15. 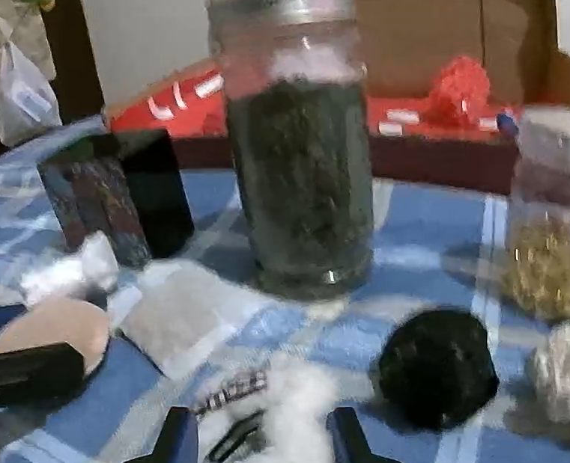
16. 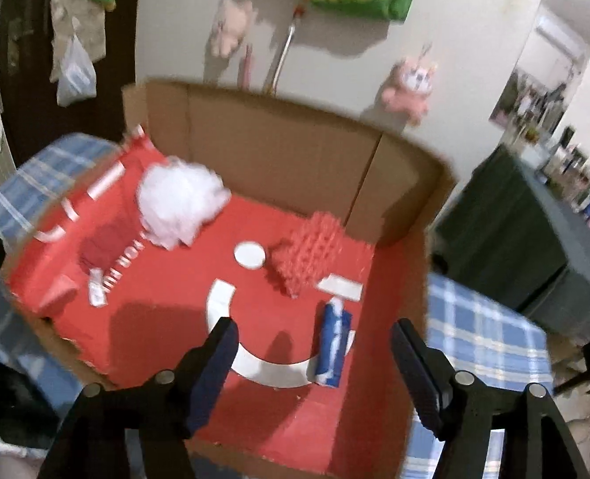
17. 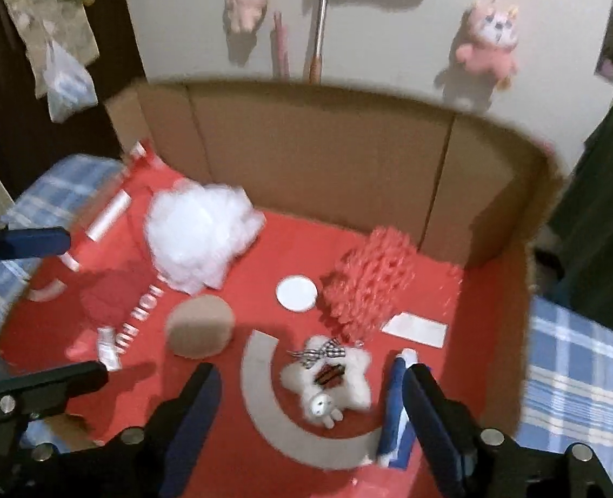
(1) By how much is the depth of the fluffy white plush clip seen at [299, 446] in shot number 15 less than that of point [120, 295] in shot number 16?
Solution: 0.104 m.
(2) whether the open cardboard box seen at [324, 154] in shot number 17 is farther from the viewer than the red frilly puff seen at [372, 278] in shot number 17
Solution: Yes.
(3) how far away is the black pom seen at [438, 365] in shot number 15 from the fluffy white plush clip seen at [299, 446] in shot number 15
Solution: 0.045 m.
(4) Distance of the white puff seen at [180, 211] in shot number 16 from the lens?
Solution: 0.238 m.
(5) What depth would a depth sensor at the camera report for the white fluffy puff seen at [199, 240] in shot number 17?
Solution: 0.235 m.
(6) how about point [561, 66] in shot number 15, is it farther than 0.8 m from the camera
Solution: No.
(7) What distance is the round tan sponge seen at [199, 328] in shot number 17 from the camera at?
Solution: 0.235 m.
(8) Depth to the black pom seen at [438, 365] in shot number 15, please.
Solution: 0.120 m.
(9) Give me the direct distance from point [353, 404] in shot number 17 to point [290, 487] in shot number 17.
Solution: 0.068 m.
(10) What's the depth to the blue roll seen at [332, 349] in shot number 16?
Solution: 0.207 m.
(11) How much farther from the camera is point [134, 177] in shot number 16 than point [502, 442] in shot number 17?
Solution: 0.223 m.
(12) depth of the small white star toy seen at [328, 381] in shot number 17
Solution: 0.205 m.
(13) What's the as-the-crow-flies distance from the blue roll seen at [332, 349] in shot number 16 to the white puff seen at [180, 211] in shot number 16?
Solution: 0.182 m.
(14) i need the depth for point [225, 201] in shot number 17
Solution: 0.247 m.
